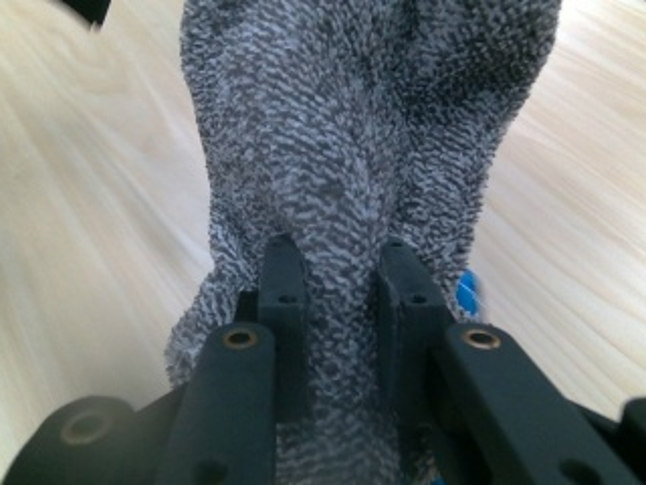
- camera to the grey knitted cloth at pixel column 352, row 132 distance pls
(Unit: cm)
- ~8.4 centimeters
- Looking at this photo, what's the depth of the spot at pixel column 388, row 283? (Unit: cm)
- ~7.5 centimeters
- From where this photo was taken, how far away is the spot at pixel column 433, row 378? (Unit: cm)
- ~7.1 centimeters
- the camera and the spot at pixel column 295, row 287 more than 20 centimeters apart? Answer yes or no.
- no
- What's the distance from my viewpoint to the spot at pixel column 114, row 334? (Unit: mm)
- ~197 millimeters
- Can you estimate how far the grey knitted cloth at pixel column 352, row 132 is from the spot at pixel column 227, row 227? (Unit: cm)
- ~3.4 centimeters
